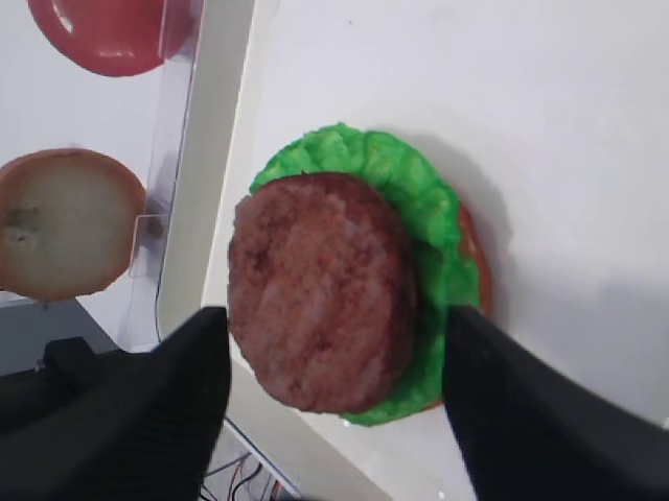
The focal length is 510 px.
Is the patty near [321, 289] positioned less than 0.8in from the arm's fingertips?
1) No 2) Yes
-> 1
